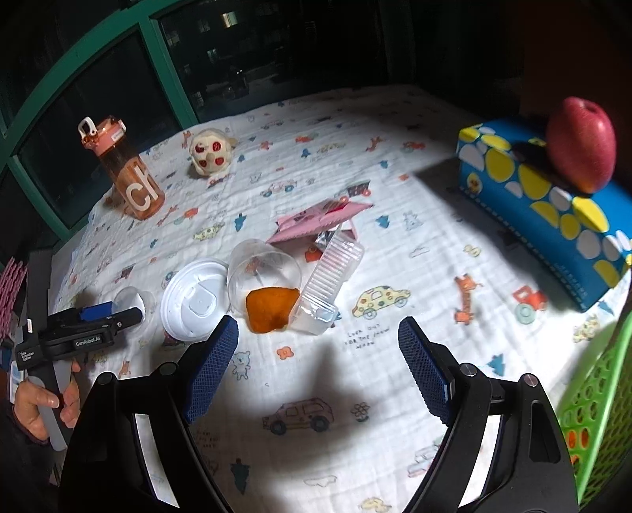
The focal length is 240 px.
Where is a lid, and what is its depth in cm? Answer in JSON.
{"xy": [194, 303], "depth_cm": 23.3}
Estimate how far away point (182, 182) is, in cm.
43.5
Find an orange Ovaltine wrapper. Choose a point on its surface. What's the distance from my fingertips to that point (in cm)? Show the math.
Where the fingertips would meet: at (320, 321), depth ≈ 12.9 cm
Orange Ovaltine wrapper: at (268, 305), depth ≈ 19.3 cm
Forward = object depth − fingertip depth = 19.3 − 12.9 = 6.4 cm
Right of the fingertips ≈ -4.1 cm
Down from the fingertips ≈ 0.5 cm
Distance = √(forward² + right² + down²) = √(6.4² + (-4.1)² + 0.5²) = 7.6 cm
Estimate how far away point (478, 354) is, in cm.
14.7
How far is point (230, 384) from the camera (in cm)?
17.8
